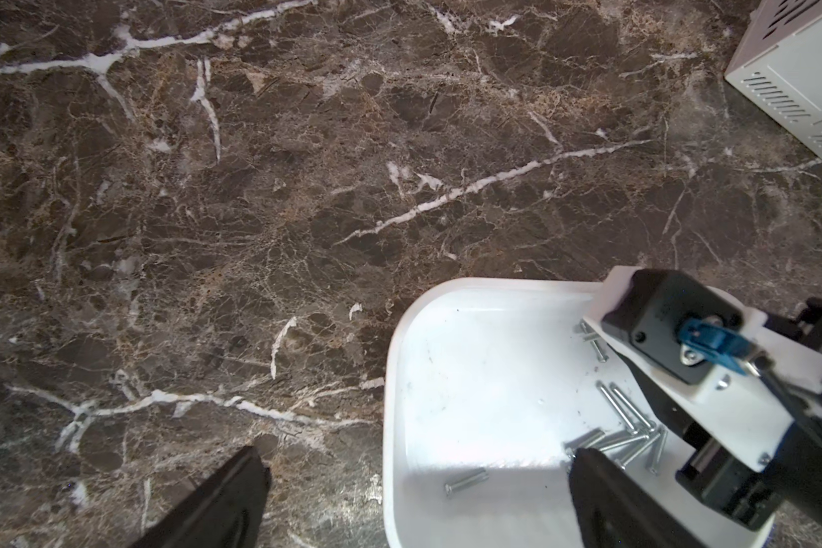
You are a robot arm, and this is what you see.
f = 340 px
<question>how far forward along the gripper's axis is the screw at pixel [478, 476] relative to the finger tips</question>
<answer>About 9.4 cm along the axis.</answer>
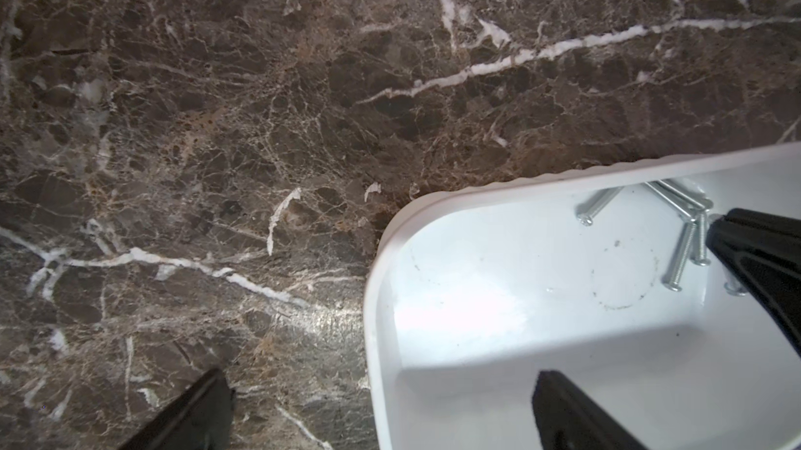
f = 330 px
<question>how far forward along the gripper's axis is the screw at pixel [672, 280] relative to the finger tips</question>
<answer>About 11.4 cm along the axis.</answer>
